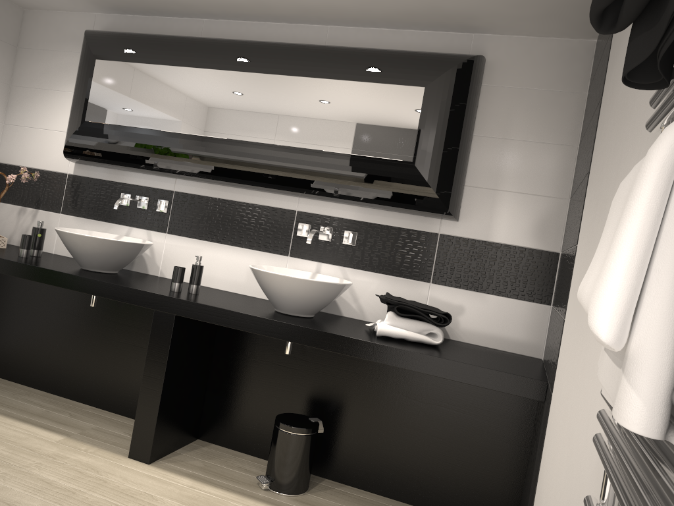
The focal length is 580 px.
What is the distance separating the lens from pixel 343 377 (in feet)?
10.3

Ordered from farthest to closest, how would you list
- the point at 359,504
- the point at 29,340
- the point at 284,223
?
1. the point at 29,340
2. the point at 284,223
3. the point at 359,504

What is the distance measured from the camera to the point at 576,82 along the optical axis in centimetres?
305

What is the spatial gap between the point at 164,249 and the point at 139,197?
372mm

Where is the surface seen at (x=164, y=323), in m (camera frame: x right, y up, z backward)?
(-0.87, -0.45, -2.95)

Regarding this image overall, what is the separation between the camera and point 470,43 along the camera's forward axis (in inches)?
127

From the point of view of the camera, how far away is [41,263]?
338 centimetres

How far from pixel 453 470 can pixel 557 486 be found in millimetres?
1490

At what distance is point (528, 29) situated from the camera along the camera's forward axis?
10.0 feet

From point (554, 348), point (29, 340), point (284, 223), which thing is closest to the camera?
point (554, 348)

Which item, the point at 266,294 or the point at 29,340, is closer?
the point at 266,294

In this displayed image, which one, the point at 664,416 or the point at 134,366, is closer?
the point at 664,416

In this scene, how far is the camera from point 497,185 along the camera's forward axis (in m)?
3.14

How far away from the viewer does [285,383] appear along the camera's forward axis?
3.24 m

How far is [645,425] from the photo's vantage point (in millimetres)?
488

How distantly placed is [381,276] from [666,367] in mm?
2814

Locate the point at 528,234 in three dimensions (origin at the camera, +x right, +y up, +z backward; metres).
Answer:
(1.01, -0.01, -3.08)

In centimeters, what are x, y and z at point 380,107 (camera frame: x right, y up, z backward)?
(23, 67, -309)

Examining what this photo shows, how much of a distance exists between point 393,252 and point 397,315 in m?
0.53

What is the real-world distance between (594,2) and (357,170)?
240cm

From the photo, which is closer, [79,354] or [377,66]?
[377,66]

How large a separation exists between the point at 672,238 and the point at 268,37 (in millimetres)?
3418

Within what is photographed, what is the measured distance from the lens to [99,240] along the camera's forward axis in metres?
3.25
